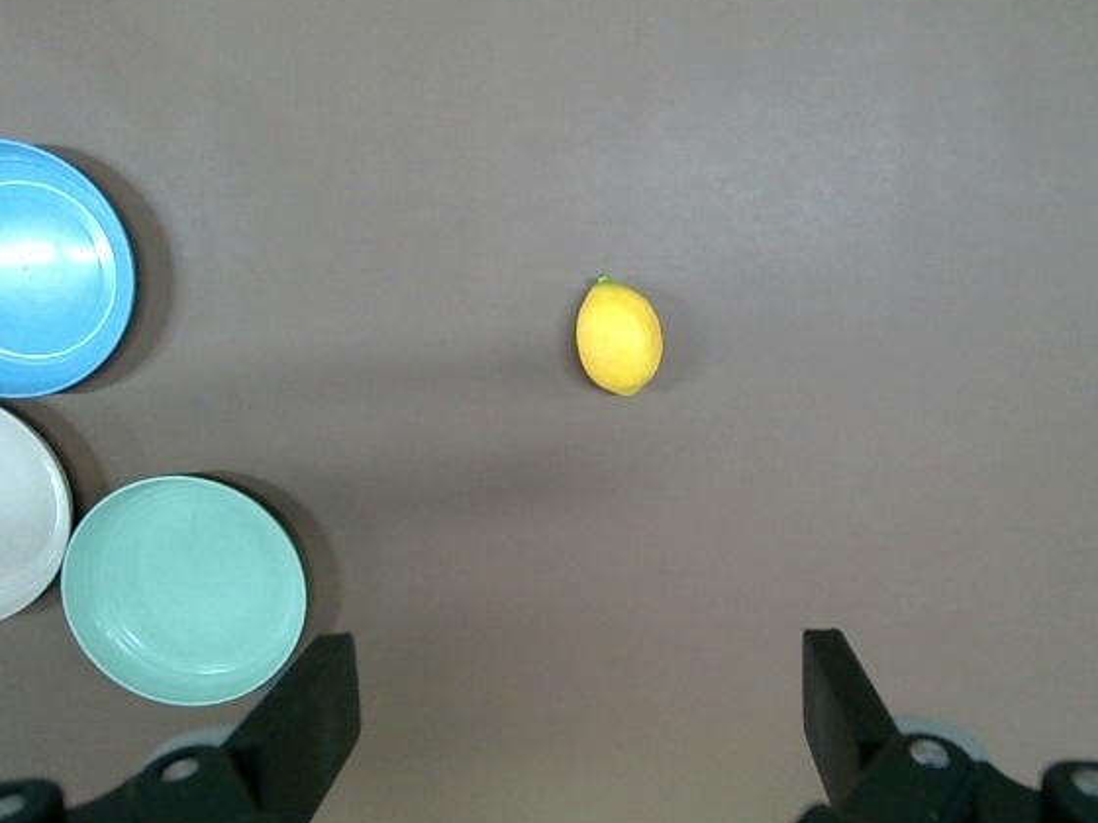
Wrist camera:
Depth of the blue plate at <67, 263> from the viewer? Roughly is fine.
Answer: around 59 centimeters
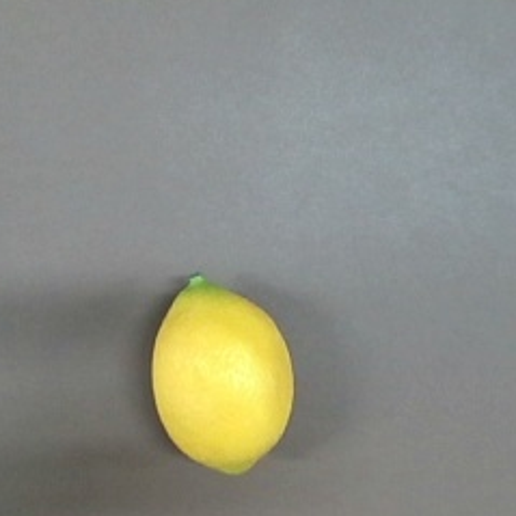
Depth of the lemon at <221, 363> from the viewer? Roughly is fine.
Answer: around 36 centimeters
